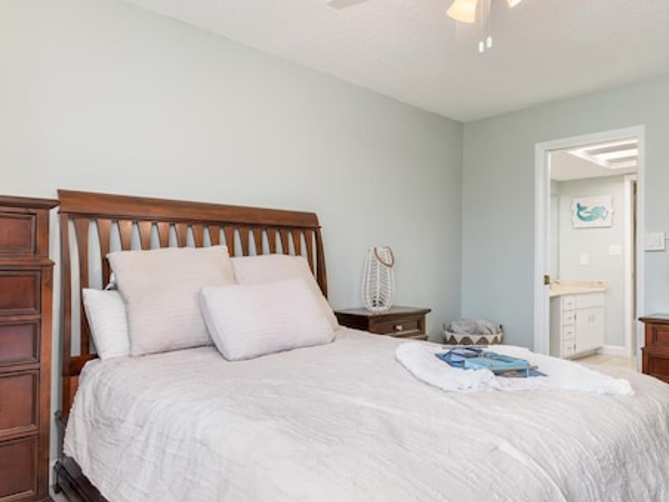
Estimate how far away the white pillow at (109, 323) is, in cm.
214.8
